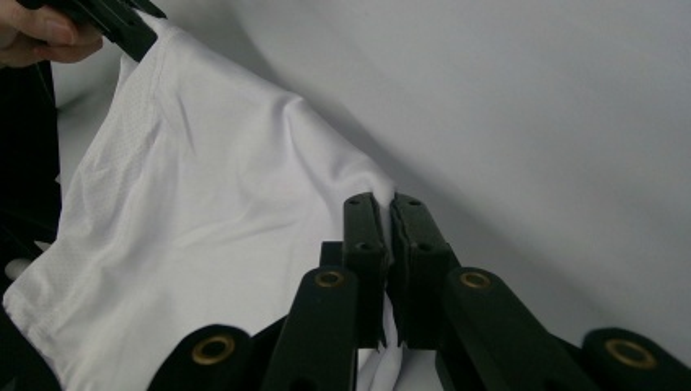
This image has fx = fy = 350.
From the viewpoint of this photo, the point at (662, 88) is 11.5 cm away.
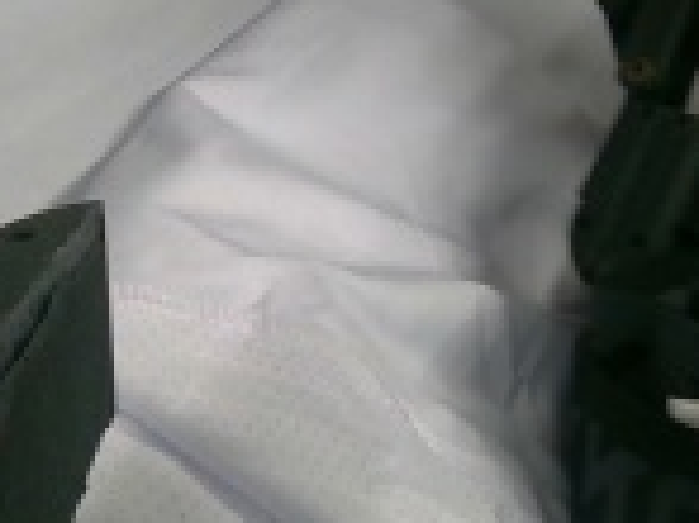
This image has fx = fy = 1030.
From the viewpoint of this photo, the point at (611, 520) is 18.2 cm away.
